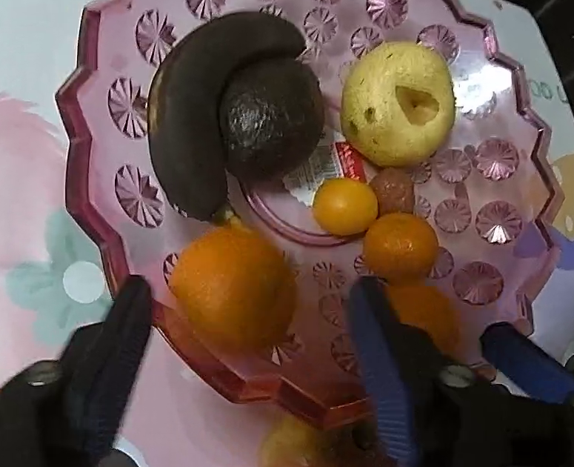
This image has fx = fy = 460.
Tell me how far into the scene the yellow apple at <400, 103> sits, measured from the camera.
Answer:
23.1 centimetres
distance from camera to the avocado at <269, 121>?
Answer:
20.5 centimetres
what is distance of the blackened banana at <181, 121> to the camera
Answer:
18.7 centimetres
Going by depth from the camera, is the spot at <264, 464> the nearer one relative to the spot at <392, 389>?
Answer:
no
The spot at <299, 133> or the spot at <296, 373>, farther from camera?
Answer:
the spot at <299, 133>
Depth of the spot at <263, 64> from the viewer?
Answer:
21.1 centimetres
Which is farther from the spot the photo was taken from, the spot at <312, 389> or the spot at <532, 325>?
Answer:
the spot at <532, 325>
The avocado at <269, 121> and the spot at <299, 133>: distance?
Answer:
1.8 centimetres
